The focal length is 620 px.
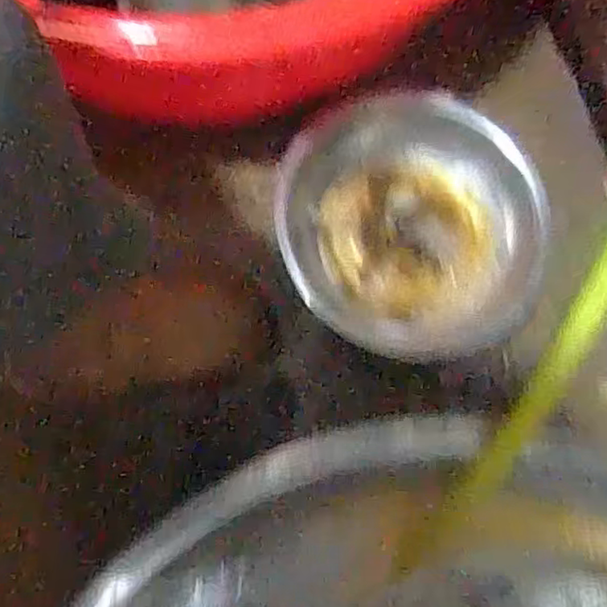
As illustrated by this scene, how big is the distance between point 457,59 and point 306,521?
0.528 metres

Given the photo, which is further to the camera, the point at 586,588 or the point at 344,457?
the point at 586,588

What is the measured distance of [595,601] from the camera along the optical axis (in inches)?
19.00

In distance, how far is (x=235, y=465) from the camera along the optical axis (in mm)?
413

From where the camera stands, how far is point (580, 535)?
48.1 centimetres

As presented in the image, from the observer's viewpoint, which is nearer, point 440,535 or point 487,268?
point 440,535

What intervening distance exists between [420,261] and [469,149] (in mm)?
123

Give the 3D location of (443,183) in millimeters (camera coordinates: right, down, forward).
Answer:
(143, -123, 634)

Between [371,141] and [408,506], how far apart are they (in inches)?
14.82

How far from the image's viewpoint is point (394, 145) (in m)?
0.637

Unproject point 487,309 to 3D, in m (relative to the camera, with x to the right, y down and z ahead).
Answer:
(0.179, 0.005, 0.601)

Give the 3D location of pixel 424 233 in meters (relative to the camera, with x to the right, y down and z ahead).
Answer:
(0.125, -0.072, 0.635)

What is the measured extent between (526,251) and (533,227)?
25 mm

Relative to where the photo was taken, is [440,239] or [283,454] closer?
[283,454]

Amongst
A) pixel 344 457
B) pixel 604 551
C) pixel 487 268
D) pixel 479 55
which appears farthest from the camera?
pixel 479 55

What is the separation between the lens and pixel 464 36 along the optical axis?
673 mm

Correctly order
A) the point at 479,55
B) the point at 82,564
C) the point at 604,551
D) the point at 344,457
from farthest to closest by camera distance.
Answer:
the point at 479,55 → the point at 604,551 → the point at 344,457 → the point at 82,564

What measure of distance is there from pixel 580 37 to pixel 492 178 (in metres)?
0.181

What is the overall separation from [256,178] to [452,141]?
0.671ft

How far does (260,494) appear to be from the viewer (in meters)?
0.412

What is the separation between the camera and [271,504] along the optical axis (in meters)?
0.412

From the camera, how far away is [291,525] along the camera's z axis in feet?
1.348

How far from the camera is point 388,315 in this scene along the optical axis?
613 millimetres
